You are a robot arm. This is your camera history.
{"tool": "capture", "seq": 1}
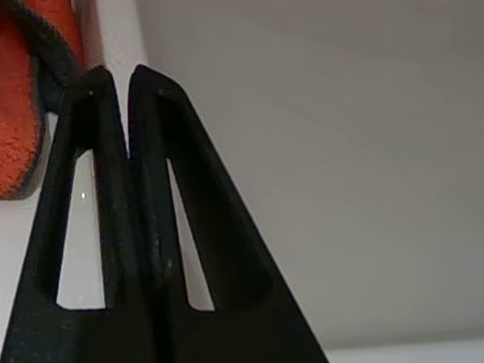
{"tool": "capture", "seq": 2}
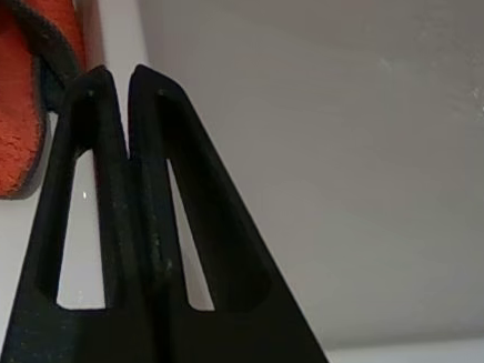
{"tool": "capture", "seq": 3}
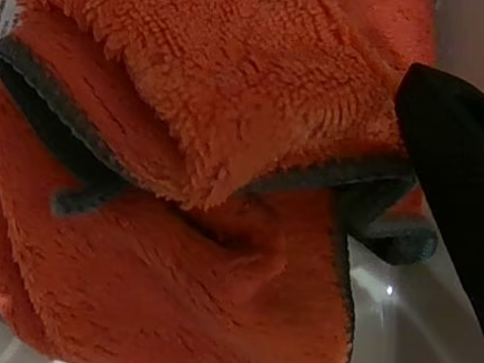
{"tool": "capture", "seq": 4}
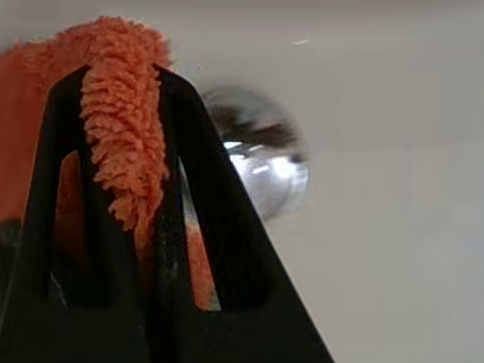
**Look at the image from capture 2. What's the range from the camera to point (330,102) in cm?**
40.5 cm.

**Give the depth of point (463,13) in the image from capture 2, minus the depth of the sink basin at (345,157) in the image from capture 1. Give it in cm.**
8.9 cm.

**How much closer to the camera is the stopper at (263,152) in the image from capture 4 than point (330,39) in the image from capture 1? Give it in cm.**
6.3 cm.

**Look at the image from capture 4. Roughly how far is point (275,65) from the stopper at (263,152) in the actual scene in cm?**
5.4 cm.

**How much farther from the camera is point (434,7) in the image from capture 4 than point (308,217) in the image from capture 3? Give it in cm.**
24.9 cm.

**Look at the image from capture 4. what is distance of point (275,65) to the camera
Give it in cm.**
39.6 cm.

